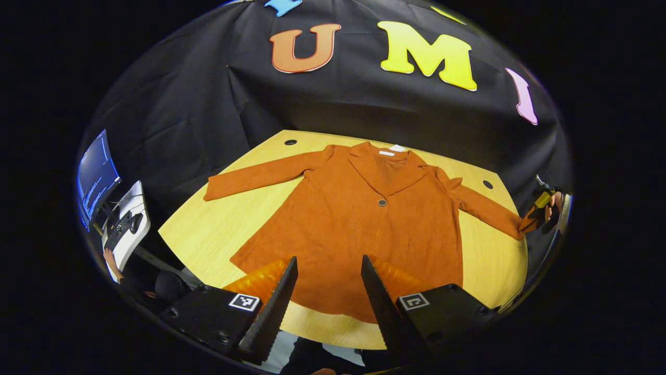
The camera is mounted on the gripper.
Input: depth of the wooden table at pixel (208, 234)
(Unit: cm)
Output: about 31.1 cm
Input: Is the spot at pixel (452, 96) nearer the camera than the spot at pixel (194, 173) is? Answer yes or no.
Output: yes
Input: depth check: the orange jacket at pixel (364, 218) vs the spot at pixel (250, 294), which is farther
Output: the orange jacket at pixel (364, 218)
Input: Which sits further from the lens, the spot at pixel (245, 80) or the spot at pixel (253, 232)?
Output: the spot at pixel (245, 80)
Input: I'm trying to figure out if the spot at pixel (201, 155) or the spot at pixel (390, 204) is closer to the camera. Which?
Output: the spot at pixel (390, 204)
Input: Distance of the wooden table at pixel (208, 234) relative to the spot at pixel (245, 80)? (Unit: cm)
Output: about 75.7 cm
